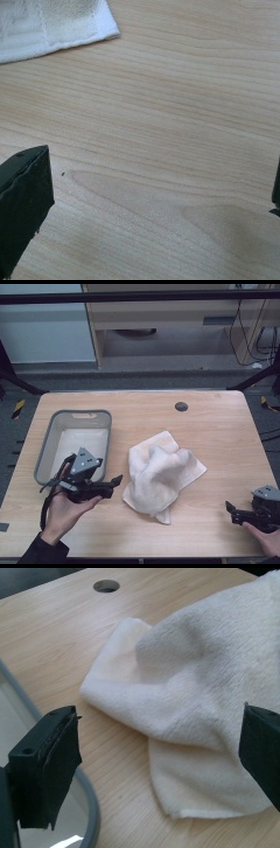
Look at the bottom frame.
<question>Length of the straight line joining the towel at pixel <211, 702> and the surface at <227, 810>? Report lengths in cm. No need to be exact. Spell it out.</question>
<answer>ten centimetres</answer>
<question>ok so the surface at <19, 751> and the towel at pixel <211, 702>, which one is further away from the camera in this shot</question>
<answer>the towel at pixel <211, 702></answer>
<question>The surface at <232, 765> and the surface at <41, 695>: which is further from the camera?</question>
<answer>the surface at <41, 695></answer>
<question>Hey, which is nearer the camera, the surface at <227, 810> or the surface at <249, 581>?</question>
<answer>the surface at <227, 810></answer>
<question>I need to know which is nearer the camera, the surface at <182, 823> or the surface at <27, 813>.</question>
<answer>the surface at <27, 813></answer>
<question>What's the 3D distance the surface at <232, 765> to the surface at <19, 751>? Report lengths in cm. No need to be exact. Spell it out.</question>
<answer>seventeen centimetres</answer>
